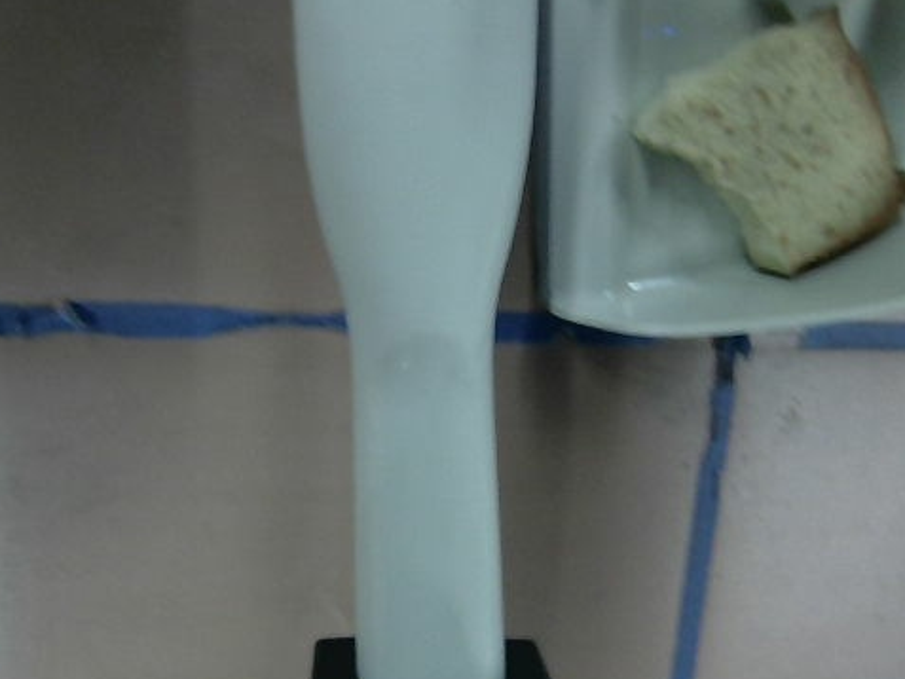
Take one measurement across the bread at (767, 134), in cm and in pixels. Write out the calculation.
Actual size ≈ 6.9 cm
Endpoints: (727, 57), (831, 257)
Apparent size = √((831 - 727)² + (257 - 57)²) = 225 px
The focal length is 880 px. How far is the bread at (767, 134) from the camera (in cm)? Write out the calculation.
Distance from the camera = focal length × actual size / apparent size = 880 × 6.9 / 225 = 27.0 cm
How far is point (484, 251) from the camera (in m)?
0.138
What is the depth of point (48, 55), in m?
0.226
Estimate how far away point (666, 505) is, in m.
0.282
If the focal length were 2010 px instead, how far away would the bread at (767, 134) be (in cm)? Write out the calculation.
Distance from the camera = focal length × actual size / apparent size = 2010 × 6.9 / 225 = 61.6 cm
